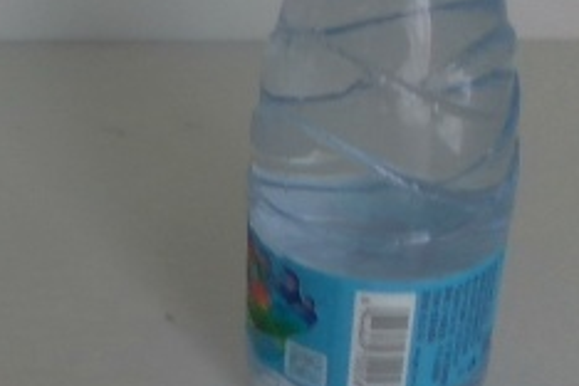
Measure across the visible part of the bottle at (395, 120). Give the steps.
Actual size ≈ 6.1 cm
Edge pixels: (253, 117), (516, 123)
Size in the image = √((516 - 253)² + (123 - 117)²) = 263 px
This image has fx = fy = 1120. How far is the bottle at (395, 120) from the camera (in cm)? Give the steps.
Depth = focal length · actual size / size in the image = 1120 · 6.1 / 263 = 26.0 cm
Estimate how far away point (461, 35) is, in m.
0.241
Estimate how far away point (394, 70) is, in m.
0.245
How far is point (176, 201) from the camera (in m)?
0.424
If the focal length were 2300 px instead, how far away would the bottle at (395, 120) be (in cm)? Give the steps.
Depth = focal length · actual size / size in the image = 2300 · 6.1 / 263 = 53.3 cm
